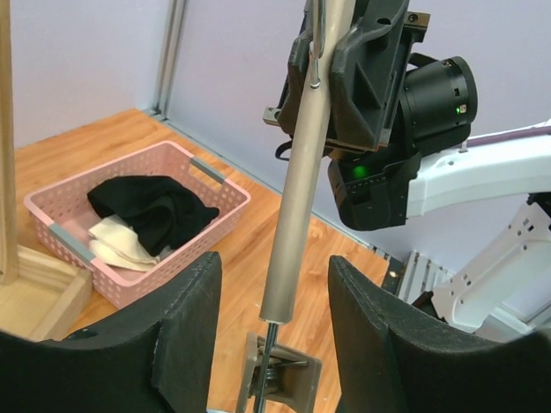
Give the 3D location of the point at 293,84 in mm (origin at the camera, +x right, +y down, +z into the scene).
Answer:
(8, -54, 169)

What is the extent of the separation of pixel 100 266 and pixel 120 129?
1.511 ft

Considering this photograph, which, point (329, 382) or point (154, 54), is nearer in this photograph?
point (329, 382)

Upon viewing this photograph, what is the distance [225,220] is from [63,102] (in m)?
0.412

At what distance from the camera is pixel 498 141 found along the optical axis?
13.89 inches

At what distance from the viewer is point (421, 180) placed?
0.336m

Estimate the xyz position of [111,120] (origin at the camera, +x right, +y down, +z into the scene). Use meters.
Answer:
(-0.371, -0.195, 0.858)

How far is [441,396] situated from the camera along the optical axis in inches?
2.08

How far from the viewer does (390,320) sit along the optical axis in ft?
0.266

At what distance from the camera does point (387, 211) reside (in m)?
0.343

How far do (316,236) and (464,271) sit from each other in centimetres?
34.2

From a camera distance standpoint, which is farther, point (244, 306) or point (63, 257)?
point (244, 306)

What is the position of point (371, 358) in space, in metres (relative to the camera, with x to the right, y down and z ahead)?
(0.020, 0.032, 0.079)

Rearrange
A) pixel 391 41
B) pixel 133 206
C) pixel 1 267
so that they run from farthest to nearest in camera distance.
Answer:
pixel 133 206 → pixel 1 267 → pixel 391 41

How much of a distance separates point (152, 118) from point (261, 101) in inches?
10.64

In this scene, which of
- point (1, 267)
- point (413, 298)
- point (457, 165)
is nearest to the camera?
point (457, 165)

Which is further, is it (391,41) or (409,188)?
(409,188)

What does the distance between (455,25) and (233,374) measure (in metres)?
0.665

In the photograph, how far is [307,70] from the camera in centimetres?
16.0

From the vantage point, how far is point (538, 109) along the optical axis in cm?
65.0

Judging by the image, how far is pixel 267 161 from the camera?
0.949 metres

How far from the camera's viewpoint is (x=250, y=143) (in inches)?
37.31

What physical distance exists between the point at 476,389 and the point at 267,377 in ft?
0.365
